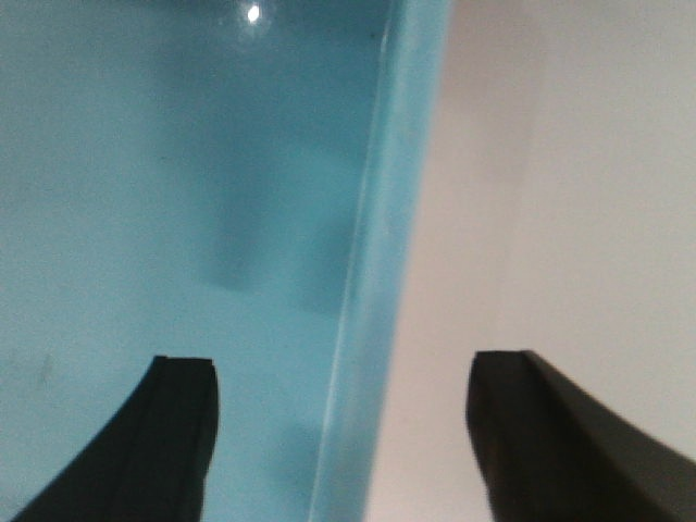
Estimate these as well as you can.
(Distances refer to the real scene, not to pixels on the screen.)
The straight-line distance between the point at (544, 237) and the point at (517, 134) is 1.4 inches.
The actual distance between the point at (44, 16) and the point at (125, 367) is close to 4.3 inches.
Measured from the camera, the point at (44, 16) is 6.4 inches away.
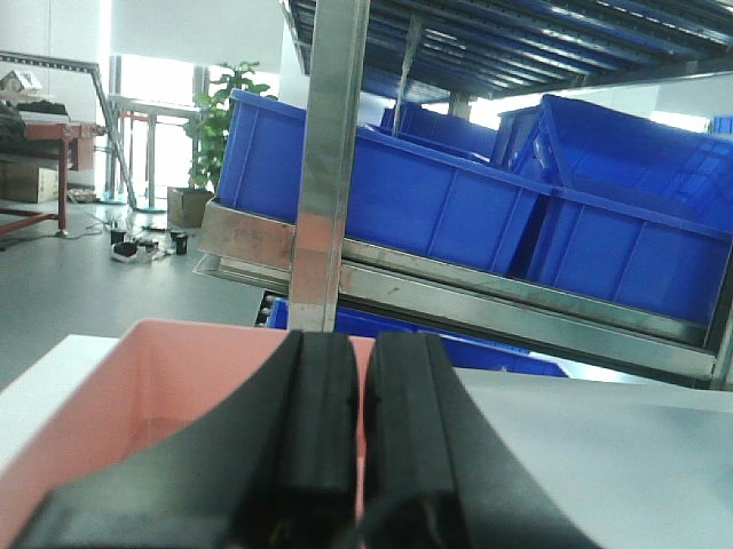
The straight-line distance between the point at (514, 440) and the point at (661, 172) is 30.5 inches.
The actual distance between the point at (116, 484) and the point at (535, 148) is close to 42.0 inches.
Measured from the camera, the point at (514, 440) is 23.2 inches away.
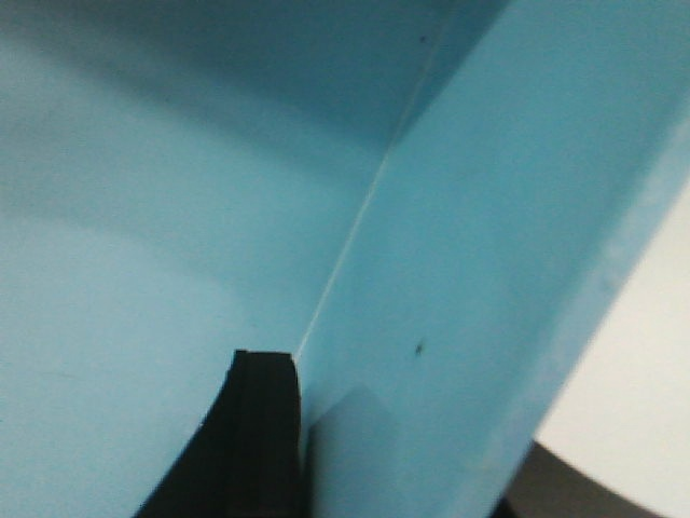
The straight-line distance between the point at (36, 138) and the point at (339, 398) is 4.5 inches.
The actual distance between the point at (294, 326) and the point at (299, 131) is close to 2.3 inches.
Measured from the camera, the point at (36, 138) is 5.9 inches away.
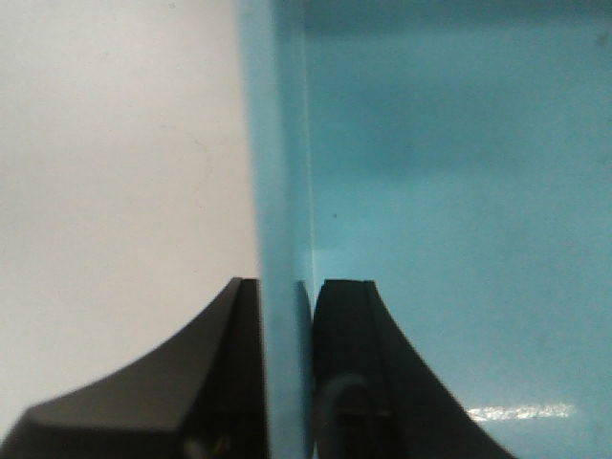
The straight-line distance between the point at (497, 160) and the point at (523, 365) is 3.2 inches.
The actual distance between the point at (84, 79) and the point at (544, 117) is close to 8.4 inches.
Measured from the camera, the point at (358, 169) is 7.4 inches away.
